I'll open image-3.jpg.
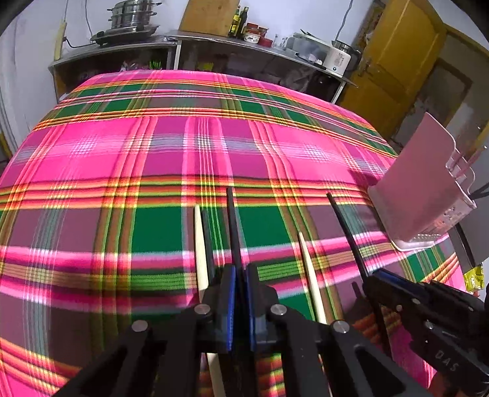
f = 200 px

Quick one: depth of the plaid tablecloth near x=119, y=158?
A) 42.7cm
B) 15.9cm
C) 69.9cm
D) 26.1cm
B)
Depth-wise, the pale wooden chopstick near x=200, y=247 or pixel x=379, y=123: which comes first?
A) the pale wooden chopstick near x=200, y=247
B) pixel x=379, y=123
A)
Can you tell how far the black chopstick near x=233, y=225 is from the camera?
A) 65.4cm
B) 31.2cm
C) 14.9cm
C)
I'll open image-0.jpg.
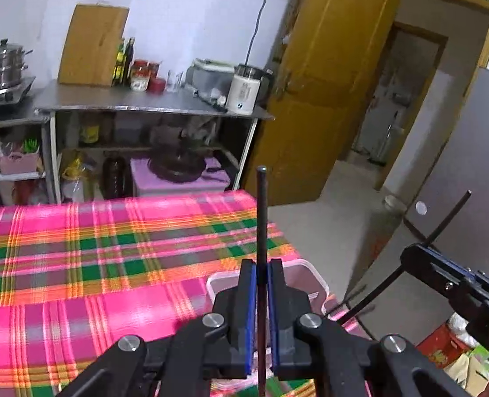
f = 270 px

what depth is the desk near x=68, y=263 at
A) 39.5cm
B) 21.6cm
A)
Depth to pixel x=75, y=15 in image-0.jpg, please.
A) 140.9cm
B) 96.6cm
B)
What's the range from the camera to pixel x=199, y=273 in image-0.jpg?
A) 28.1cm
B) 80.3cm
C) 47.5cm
C)
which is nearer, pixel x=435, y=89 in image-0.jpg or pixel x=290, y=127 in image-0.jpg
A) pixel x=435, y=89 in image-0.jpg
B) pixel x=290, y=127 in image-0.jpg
B)
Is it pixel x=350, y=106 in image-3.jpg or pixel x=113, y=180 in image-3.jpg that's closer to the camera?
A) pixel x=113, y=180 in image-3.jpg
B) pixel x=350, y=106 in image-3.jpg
A)
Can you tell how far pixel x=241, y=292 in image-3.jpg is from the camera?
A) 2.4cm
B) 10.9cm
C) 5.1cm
B)
